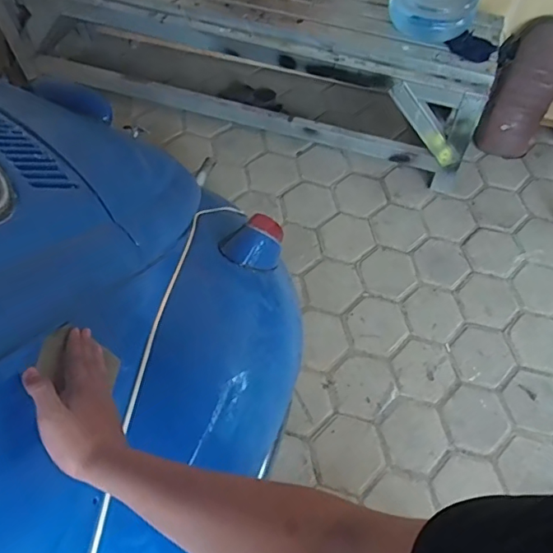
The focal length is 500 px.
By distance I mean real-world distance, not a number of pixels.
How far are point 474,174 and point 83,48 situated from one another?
69.78 inches

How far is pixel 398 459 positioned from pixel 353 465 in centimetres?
12.8

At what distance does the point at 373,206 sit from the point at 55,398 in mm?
1508

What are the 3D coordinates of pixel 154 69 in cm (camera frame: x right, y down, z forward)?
(-54.7, -93.2, 226.8)

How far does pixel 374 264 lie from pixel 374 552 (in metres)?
1.406

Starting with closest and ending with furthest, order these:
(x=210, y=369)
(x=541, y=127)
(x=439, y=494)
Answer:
1. (x=210, y=369)
2. (x=439, y=494)
3. (x=541, y=127)

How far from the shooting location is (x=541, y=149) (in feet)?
6.037

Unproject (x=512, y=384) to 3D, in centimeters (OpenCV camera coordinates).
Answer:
(71.4, 32.7, 148.8)

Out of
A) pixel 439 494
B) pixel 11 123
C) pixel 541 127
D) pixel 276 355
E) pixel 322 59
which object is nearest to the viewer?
pixel 11 123

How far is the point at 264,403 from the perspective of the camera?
3.227 feet

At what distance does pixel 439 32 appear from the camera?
1.457 metres

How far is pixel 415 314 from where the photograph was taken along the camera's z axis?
1.620 meters

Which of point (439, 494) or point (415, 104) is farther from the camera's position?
point (415, 104)

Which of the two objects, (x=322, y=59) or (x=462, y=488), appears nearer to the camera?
(x=462, y=488)

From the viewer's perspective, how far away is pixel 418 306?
162.5 centimetres

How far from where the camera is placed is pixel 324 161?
1.904m

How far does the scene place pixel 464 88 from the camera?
1.453 meters

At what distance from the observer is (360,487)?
1.391 metres

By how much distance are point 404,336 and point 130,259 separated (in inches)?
40.86

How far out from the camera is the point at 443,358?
155.3cm

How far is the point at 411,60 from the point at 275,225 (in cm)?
76.8

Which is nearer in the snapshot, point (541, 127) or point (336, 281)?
point (336, 281)

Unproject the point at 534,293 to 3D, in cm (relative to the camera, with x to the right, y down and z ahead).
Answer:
(86.0, 5.7, 162.1)
